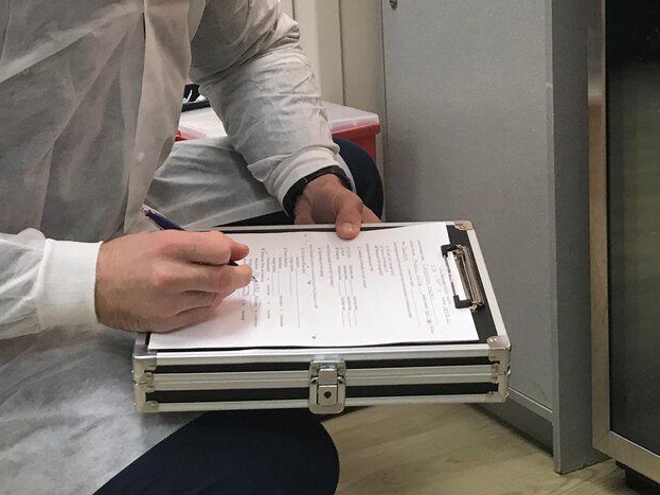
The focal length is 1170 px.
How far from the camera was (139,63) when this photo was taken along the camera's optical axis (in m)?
1.18

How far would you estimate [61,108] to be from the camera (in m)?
1.10

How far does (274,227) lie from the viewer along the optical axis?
1.35 meters

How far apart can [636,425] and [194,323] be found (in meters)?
0.83

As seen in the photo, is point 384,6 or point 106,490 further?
point 384,6

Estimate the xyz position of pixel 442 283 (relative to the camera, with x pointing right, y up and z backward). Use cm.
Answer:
(11, -4, -116)

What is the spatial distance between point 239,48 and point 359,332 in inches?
22.2

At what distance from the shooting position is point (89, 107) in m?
1.15

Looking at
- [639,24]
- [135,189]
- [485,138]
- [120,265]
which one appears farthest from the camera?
[485,138]

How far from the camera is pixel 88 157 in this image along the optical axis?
3.83 feet

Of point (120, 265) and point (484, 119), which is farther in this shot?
point (484, 119)

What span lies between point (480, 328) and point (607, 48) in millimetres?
615

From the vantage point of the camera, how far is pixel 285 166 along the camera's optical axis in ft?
4.71

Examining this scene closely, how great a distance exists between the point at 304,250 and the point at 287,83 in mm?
305

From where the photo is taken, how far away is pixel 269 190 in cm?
147

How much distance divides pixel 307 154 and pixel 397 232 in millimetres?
196

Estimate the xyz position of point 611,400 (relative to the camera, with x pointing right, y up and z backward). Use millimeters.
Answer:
(403, -218, -1667)

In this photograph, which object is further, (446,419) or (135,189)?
(446,419)

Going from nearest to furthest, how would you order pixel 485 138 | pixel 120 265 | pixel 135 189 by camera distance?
pixel 120 265
pixel 135 189
pixel 485 138

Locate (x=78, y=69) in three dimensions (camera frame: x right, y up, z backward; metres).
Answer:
(-0.23, 0.17, -1.11)

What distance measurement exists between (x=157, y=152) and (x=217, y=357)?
1.03ft

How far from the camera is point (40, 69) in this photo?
1.08 m

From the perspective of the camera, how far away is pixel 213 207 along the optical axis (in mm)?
1480
